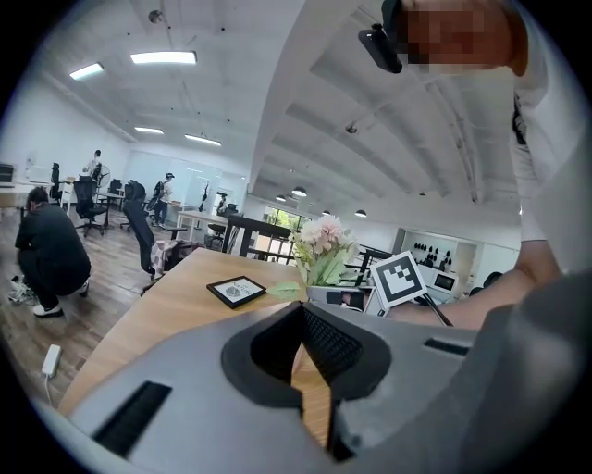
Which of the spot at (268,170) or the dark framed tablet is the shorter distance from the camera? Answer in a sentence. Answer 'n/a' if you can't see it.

Of the two, the spot at (268,170) and the dark framed tablet, the one nearest the camera is the dark framed tablet.

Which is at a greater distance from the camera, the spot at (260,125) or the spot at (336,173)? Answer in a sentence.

Between the spot at (336,173) and the spot at (260,125), the one that lies farther from the camera is the spot at (336,173).

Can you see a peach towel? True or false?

false

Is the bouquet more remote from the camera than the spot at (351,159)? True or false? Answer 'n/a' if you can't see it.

false

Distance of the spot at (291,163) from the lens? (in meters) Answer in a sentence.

The camera is separated from the spot at (291,163) by 4.98 meters.

